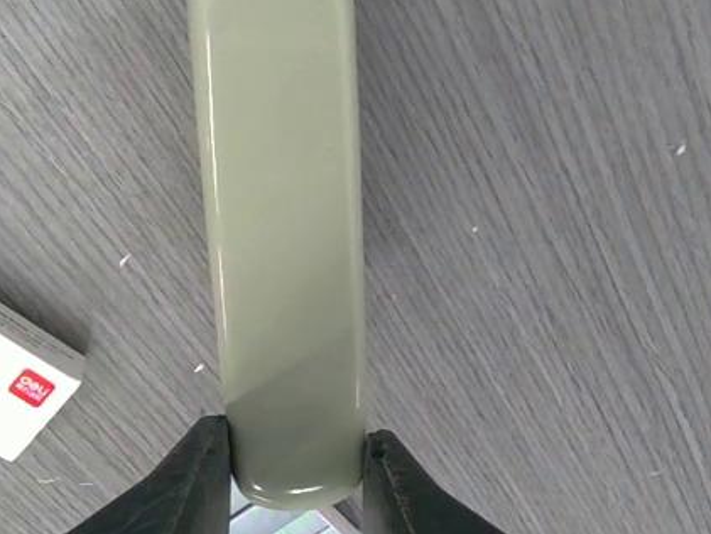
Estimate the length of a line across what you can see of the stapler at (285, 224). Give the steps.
Real span ≈ 2.7 cm
Edges: (207, 229), (362, 220)
Span in pixels = sqrt((362 - 207)^2 + (229 - 220)^2) = 155 px
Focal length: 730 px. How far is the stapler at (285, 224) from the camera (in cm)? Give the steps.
Distance = focal length * real span / span in pixels = 730 * 2.7 / 155 = 12.7 cm
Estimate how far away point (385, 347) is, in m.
0.20
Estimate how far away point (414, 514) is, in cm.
9.2
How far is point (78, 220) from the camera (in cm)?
17.0
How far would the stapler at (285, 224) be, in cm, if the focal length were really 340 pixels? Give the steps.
Distance = focal length * real span / span in pixels = 340 * 2.7 / 155 = 5.9 cm
